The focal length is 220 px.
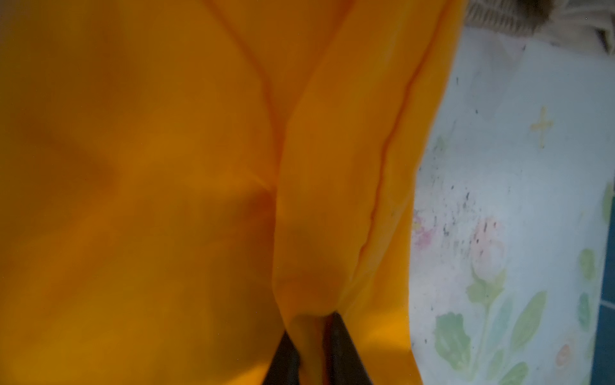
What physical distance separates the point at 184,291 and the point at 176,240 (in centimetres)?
2.0

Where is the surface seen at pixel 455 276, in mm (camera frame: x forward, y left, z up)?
(136, -90, -45)

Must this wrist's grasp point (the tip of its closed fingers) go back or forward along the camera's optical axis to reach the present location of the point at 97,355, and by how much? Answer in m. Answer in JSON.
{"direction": "back", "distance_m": 0.017}

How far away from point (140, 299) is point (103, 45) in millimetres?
80

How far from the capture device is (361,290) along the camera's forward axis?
0.112 m

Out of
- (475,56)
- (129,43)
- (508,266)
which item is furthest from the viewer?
(508,266)

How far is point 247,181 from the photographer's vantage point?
87mm

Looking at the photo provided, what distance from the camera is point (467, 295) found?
0.142 metres

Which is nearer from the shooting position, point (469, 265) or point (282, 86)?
point (282, 86)

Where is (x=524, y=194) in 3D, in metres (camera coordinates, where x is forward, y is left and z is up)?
(0.151, -0.148, 0.004)

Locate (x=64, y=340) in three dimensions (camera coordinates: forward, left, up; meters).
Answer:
(0.073, 0.084, -0.044)

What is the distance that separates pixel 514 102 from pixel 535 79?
0.93 inches

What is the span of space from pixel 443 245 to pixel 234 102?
0.132 m

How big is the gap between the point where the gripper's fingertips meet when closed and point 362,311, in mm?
35

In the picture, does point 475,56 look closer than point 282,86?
No

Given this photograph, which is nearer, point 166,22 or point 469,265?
point 166,22

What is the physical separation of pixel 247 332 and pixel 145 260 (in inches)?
2.04

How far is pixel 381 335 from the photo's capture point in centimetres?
11.9

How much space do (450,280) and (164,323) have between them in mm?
153

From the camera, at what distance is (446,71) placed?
111 millimetres

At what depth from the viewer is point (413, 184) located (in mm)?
114

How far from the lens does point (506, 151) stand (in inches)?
5.48

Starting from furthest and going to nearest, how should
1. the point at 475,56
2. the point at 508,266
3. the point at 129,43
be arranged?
the point at 508,266, the point at 475,56, the point at 129,43

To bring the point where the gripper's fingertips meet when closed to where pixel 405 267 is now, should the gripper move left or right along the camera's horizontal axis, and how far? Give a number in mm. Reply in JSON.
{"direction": "right", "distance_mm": 53}

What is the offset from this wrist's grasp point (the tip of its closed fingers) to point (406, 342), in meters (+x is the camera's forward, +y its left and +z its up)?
(0.032, -0.057, -0.028)

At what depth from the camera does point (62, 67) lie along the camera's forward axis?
0.064 metres

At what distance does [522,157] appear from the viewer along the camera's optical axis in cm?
14.5
